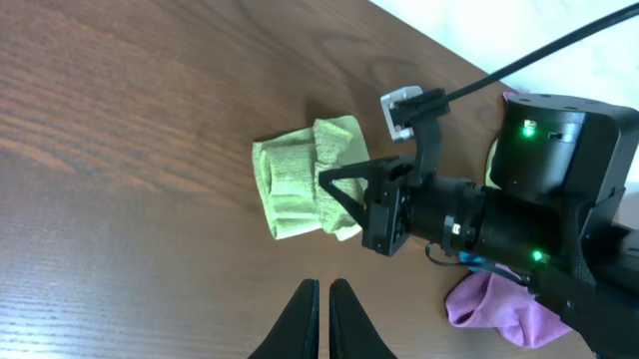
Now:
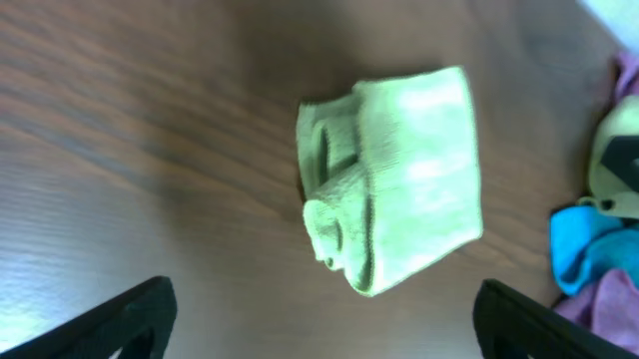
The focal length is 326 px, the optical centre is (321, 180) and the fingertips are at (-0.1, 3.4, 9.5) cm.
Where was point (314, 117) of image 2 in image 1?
[260, 148]
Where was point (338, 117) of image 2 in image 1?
[277, 147]
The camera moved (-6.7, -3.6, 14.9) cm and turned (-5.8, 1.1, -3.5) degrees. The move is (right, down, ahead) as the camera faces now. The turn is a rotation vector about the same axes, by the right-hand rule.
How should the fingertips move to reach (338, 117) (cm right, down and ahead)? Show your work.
Same point in image 1: (277, 147)
Lens distortion: small
With the camera's turn undone = (277, 147) rotated by (5.8, -1.1, 3.5) degrees = (273, 110)
Disparity in x = 273 - 338 = -65 px
Pixels from centre = 273 - 321 = -48 px
Depth = (focal length * move right - pixels from centre * move ahead) / disparity = (326 * (-6.7) - (-48) * 14.9) / (-65) = (-2184.2 - (-715.2)) / (-65) = -1469 / (-65) = 22.6 cm
Right of the camera = (x - centre x) * depth / focal length = (338 - 321) * 22.6 / 326 = 1.2 cm
Down from the camera = (y - centre y) * depth / focal length = (117 - 180) * 22.6 / 326 = -4.4 cm
Offset = (right, down, depth) - fingertips = (1.2, -4.4, 22.6) - (-0.1, 3.4, 9.5) = (1.3, -7.8, 13.1) cm
Would the fingertips close on that exact spot? no
